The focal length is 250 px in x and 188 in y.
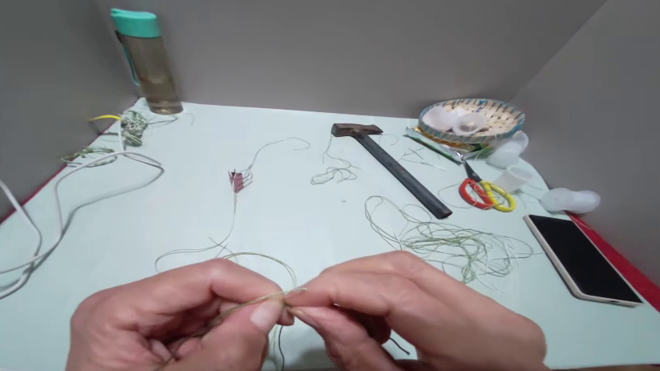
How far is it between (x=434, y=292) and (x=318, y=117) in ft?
1.920

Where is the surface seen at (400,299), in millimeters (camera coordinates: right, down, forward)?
(22, 47, 74)

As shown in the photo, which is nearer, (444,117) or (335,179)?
(335,179)

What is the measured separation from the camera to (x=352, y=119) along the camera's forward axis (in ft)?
2.036

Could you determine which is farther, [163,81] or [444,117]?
[444,117]

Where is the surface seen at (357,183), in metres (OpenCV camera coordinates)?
(0.042, -0.002, 0.420)

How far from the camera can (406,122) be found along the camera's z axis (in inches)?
25.83

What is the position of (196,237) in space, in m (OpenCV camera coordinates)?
(-0.156, 0.080, 0.270)

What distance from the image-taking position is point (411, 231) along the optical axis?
34.8cm

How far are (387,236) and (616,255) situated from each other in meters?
0.360

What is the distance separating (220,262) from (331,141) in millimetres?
463

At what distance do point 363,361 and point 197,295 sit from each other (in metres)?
0.066

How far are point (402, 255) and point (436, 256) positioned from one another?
0.262 meters

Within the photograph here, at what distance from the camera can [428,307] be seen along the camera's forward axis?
7.3 cm

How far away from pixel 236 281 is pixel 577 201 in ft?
1.789

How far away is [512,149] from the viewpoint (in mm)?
547

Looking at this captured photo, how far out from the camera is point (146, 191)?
0.319m

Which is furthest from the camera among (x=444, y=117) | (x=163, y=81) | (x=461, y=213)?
(x=444, y=117)

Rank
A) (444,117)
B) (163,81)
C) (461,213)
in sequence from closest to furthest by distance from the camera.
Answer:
1. (461,213)
2. (163,81)
3. (444,117)

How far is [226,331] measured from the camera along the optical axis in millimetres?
69

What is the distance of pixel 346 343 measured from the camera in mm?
79

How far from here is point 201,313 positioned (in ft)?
0.281
